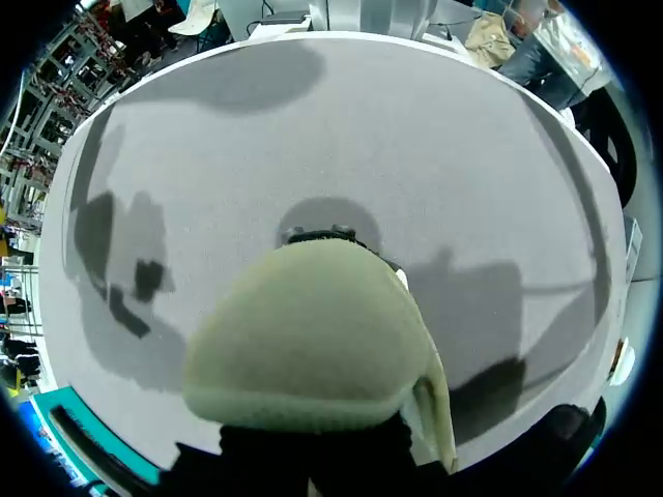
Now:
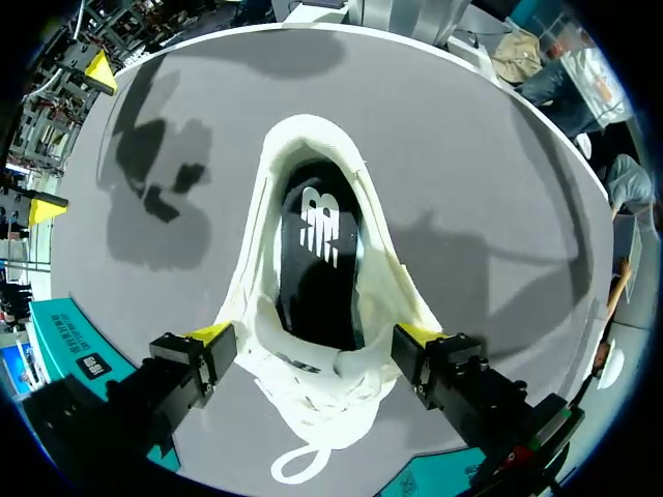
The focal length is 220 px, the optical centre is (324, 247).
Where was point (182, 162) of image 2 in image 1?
[137, 257]
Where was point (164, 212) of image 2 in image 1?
[133, 325]
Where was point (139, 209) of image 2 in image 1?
[107, 314]
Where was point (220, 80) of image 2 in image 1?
[167, 129]
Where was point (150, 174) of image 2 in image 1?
[108, 270]
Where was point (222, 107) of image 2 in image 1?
[171, 169]
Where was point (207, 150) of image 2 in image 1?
[162, 238]
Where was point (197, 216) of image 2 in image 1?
[171, 336]
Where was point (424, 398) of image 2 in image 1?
on the gripper
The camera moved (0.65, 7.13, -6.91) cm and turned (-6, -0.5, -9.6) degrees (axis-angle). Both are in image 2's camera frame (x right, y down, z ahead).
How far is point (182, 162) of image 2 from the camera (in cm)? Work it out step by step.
In image 1: (137, 257)
Lens distortion: too large to triangulate
Estimated depth: about 22.0 cm
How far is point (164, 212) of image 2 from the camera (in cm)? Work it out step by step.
In image 1: (133, 325)
Lens distortion: too large to triangulate
Estimated depth: about 21.9 cm
